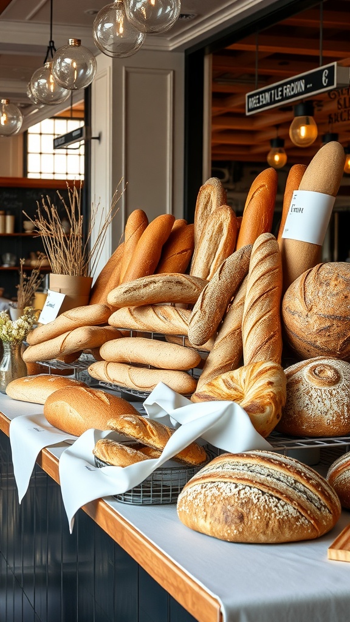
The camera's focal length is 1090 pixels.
**Question:** What does the hanging glass globe light seen at column 74, row 66 measure across?
A. 0.20 m B. 0.38 m
**Answer:** A

**Question:** Planning a pinch grasp on the baguette seen at column 263, row 303: how wide is it?
A. 0.03 m B. 0.12 m C. 0.05 m D. 0.08 m
**Answer:** D

**Question:** Measured side to side, is the paper tag with text seen at column 308, row 216 larger than 0.27 m?
A. No B. Yes
**Answer:** A

**Question:** The loaf of bread seen at column 259, row 500 length?
A. 0.16 m B. 0.28 m
**Answer:** B

**Question:** Which of these is closer to the viewer: the loaf of bread seen at column 259, row 500 or the baguette seen at column 263, row 303?
A. the baguette B. the loaf of bread
**Answer:** B

**Question:** Could you estimate how far the hanging glass globe light seen at column 74, row 66 is from the camera?
A. 2.00 m B. 9.34 m C. 20.17 m D. 4.33 m
**Answer:** D

